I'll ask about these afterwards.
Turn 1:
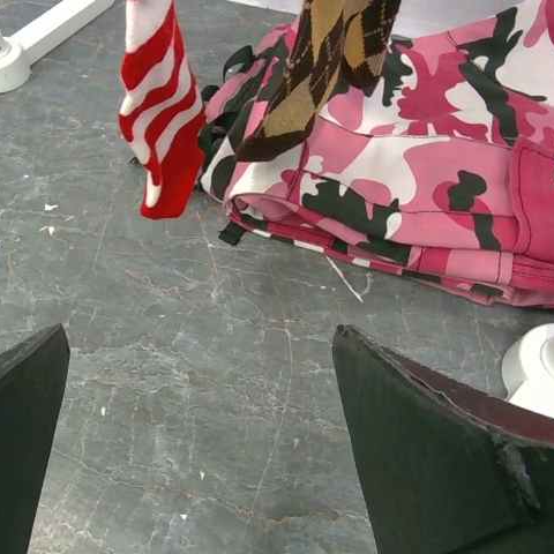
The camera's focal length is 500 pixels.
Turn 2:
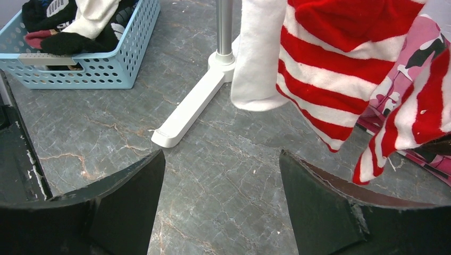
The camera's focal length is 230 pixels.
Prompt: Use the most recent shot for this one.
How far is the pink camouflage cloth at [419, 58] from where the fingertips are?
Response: The separation between the fingertips and the pink camouflage cloth at [419, 58] measures 0.405 m.

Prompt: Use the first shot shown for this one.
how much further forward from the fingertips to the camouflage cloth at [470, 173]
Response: The forward offset of the camouflage cloth at [470, 173] from the gripper's fingertips along the gripper's pointing direction is 0.200 m.

